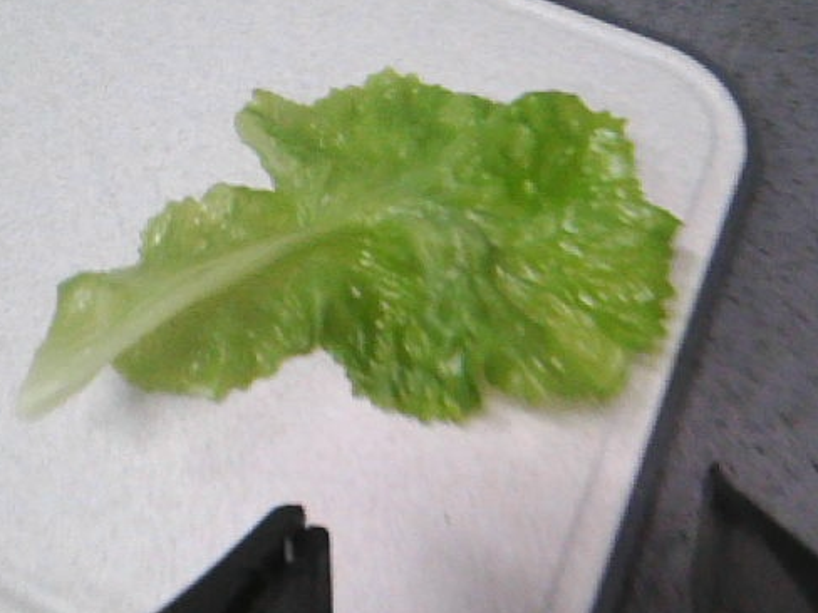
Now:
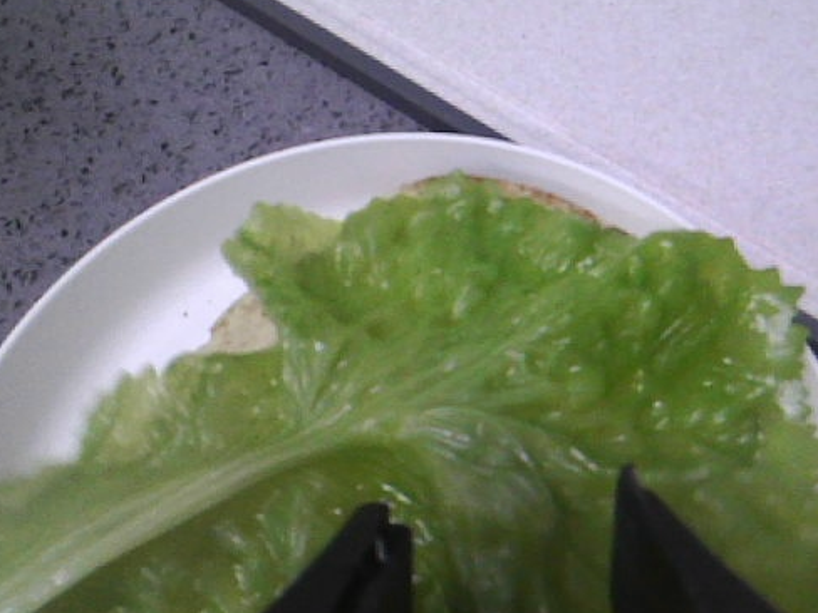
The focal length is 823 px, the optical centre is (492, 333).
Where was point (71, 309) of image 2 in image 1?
out of view
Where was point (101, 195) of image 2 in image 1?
out of view
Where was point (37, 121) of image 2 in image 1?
out of view
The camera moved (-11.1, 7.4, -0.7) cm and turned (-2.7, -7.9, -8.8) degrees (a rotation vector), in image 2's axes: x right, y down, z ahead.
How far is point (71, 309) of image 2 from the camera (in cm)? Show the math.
Match in image 1: out of view, so can't triangulate
Depth by eye ≈ 18.1 cm
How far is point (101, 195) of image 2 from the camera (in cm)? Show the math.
Match in image 1: out of view, so can't triangulate
Depth by eye ≈ 21.4 cm
